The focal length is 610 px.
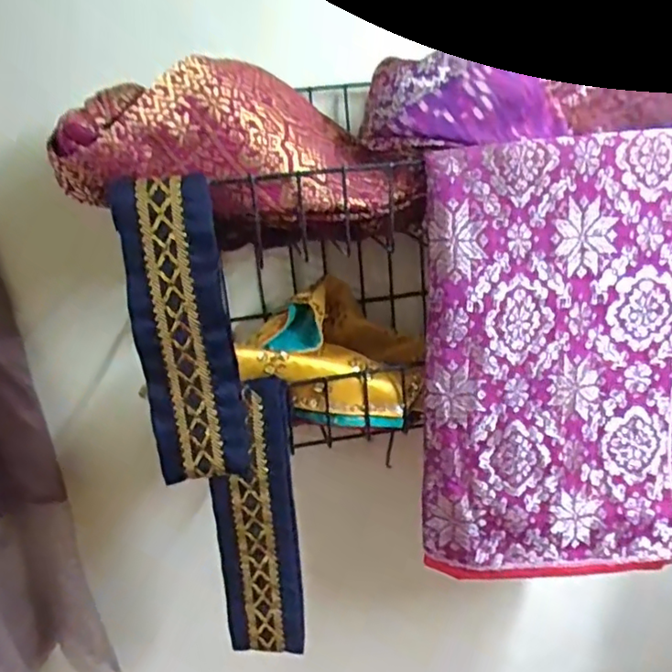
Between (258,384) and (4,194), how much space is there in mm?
222

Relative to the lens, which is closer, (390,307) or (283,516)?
(283,516)

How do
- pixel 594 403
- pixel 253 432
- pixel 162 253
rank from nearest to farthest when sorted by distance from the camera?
1. pixel 162 253
2. pixel 253 432
3. pixel 594 403

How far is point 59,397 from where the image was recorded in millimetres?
472

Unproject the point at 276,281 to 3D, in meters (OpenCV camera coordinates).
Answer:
(-0.046, -0.042, 0.473)

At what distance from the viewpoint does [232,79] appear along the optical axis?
1.167ft

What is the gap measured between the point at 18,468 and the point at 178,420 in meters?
0.17

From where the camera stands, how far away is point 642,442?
42.2 cm

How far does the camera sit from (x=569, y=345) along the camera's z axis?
0.40 meters

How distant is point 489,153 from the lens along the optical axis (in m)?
0.36

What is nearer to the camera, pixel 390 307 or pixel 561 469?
pixel 561 469

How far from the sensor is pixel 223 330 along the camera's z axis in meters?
0.34

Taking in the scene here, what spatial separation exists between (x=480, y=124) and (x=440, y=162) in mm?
41

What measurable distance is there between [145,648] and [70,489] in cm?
17.8

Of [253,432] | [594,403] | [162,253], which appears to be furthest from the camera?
[594,403]

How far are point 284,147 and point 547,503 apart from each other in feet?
0.96

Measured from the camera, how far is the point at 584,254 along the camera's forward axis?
1.261 ft

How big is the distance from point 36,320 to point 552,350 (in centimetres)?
36.2

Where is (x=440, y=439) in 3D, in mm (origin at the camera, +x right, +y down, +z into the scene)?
(69, 68, 400)

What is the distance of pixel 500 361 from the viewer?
15.32 inches

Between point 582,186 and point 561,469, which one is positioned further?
point 561,469

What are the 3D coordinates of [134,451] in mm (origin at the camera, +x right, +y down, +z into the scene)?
(-165, 95, 499)

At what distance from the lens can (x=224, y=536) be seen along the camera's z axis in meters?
0.39
